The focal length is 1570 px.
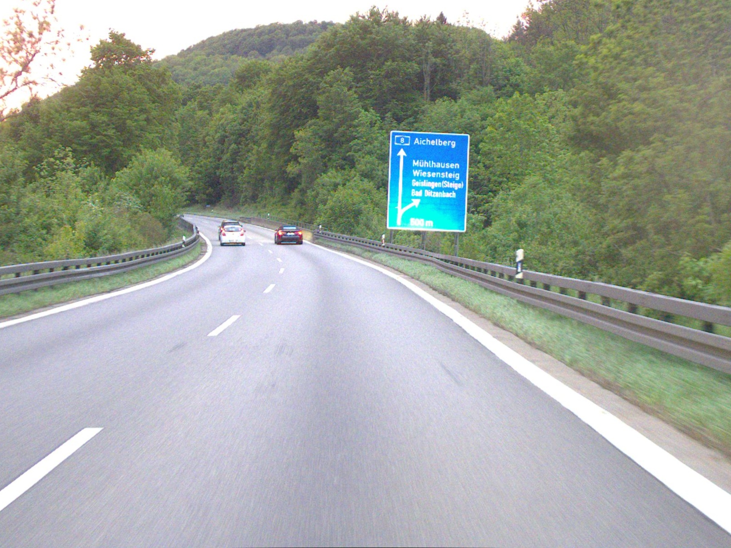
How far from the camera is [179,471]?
10.4 metres

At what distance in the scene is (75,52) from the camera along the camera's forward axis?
179ft

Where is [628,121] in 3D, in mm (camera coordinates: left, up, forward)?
(-6990, 4027, 41576)

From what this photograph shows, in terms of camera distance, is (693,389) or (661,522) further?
(693,389)

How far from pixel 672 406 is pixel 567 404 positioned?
124cm

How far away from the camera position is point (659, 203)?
4452 cm

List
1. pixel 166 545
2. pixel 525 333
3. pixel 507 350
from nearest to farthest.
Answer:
pixel 166 545
pixel 507 350
pixel 525 333

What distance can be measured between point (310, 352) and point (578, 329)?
12.9 feet

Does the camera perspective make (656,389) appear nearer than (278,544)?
No

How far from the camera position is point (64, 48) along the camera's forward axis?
5424 centimetres

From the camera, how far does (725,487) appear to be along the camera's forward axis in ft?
32.2

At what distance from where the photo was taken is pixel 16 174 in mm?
62042

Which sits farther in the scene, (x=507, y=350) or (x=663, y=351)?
(x=507, y=350)

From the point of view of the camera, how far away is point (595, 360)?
17843 mm

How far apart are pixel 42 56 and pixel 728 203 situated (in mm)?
21707

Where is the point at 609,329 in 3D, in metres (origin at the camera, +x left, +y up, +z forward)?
(-3.13, -0.70, 20.07)

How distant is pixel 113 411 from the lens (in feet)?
46.4

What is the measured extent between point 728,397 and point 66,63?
4264 centimetres

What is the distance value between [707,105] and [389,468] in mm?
35773

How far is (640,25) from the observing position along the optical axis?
43.9m

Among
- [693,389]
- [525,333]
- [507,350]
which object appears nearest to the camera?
[693,389]

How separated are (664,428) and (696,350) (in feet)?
8.49

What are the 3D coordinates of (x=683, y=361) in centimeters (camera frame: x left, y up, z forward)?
(-336, -92, 1653)
